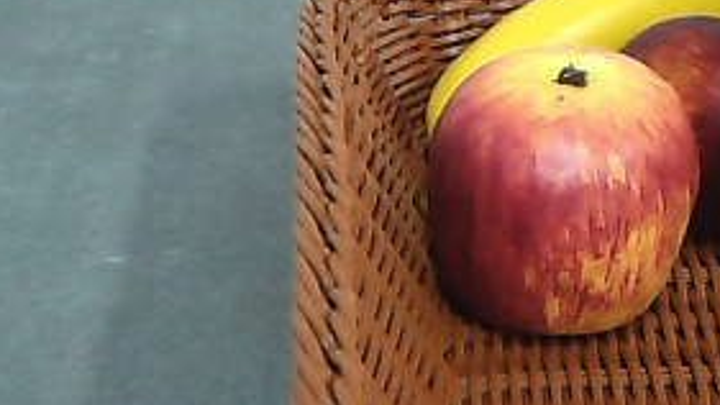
Input: narrower than 2.7 cm, the red apple at <559, 157>?
(A) No
(B) Yes
Output: (A)
